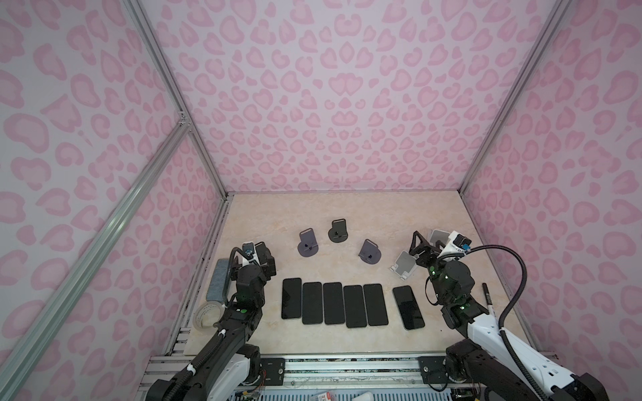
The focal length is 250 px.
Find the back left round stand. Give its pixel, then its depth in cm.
(308, 246), 97.6 cm
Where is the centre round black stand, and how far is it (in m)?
(338, 233), 1.023 m
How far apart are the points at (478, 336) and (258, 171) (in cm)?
101.5
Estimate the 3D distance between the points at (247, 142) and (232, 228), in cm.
37.9
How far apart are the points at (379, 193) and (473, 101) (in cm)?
52.8
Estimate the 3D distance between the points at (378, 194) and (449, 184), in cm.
37.0
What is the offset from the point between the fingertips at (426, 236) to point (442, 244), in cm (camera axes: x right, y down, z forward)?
4.8, 2.3, -0.4
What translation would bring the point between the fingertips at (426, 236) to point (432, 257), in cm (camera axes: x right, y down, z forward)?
-1.9, 4.9, -9.1
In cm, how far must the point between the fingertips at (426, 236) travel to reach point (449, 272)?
21.1
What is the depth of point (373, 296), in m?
0.89
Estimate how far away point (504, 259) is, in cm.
100.9
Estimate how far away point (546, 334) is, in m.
0.82
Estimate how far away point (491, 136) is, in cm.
101.3
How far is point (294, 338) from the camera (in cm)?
81.5
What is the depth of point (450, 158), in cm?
112.8
